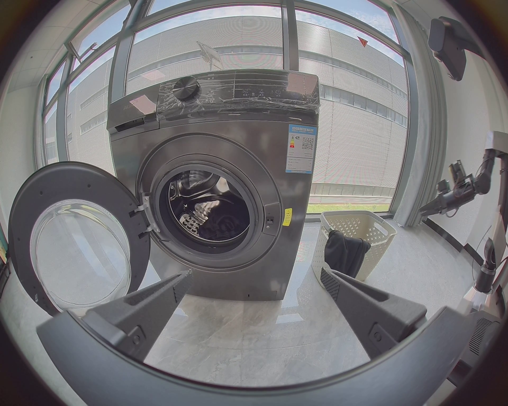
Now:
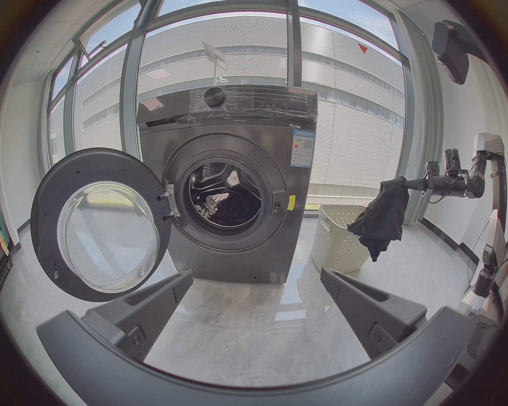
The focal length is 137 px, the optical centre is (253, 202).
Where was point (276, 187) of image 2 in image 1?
[268, 198]
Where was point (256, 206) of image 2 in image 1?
[246, 219]
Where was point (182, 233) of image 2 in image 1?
[164, 249]
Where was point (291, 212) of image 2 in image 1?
[288, 227]
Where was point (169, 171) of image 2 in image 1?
[144, 181]
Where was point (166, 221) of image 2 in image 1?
[143, 238]
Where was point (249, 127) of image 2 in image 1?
[230, 123]
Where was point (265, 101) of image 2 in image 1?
[250, 89]
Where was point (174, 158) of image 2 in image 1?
[146, 166]
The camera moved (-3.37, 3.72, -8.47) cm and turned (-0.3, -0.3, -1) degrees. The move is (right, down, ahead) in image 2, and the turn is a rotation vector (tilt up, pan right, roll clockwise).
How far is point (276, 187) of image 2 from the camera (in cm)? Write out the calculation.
In image 1: (268, 198)
Lens distortion: small
Corrected for the turn = (268, 198) rotated by (0.3, 0.3, 1) degrees = (269, 198)
Disparity in y = 198 - 187 = 11 px
Pixels from centre = 198 - 202 = -4 px
Depth = (focal length · move down - pixels from centre · move ahead) / disparity = (137 · 3.72 - (-4) · (-8.47)) / 11 = (509.64 - 33.88) / 11 = 475.76 / 11 = 43.3 cm
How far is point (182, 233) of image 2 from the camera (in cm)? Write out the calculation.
In image 1: (164, 249)
Lens distortion: too large to triangulate
Depth ≈ 52.2 cm
